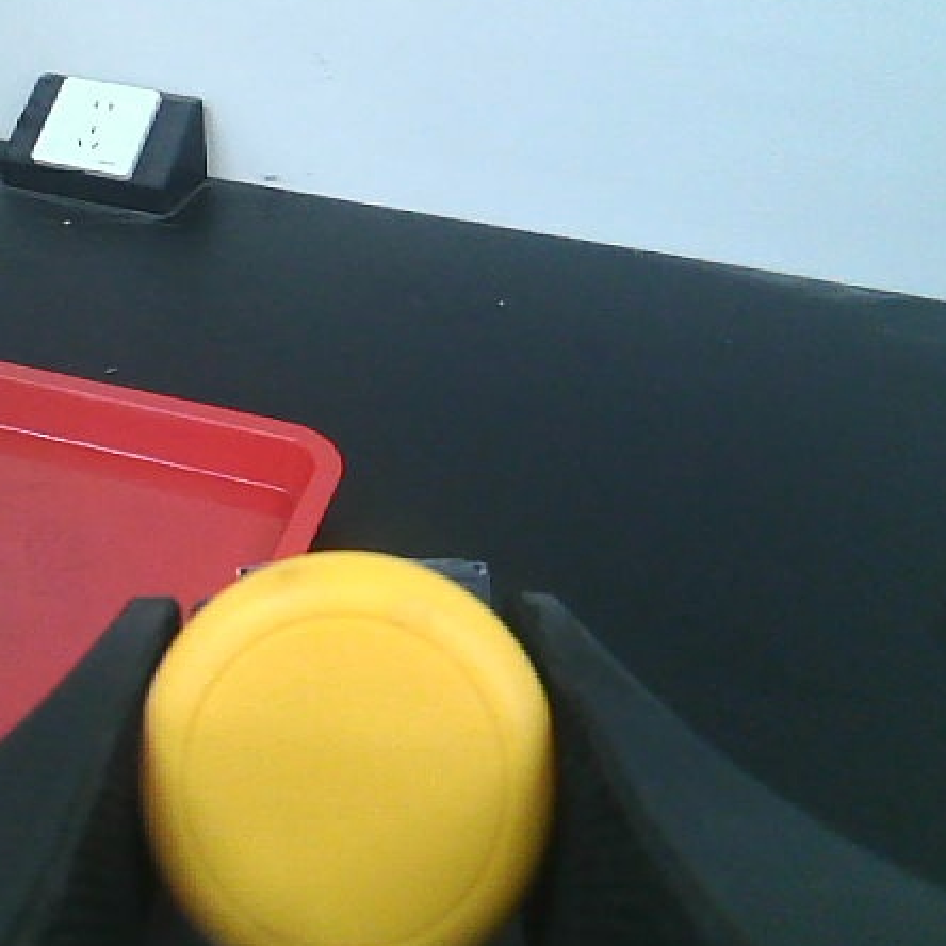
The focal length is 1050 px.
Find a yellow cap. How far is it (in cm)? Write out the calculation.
Location: (348, 774)
Edges: (145, 754), (550, 754)
Apparent size = 550 - 145 = 405 px
Actual size ≈ 3.5 cm
Distance = focal length * actual size / apparent size = 1050 * 3.5 / 405 = 9.1 cm
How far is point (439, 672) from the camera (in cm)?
9.2
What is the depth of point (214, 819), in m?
0.07
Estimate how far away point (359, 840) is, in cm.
8.3
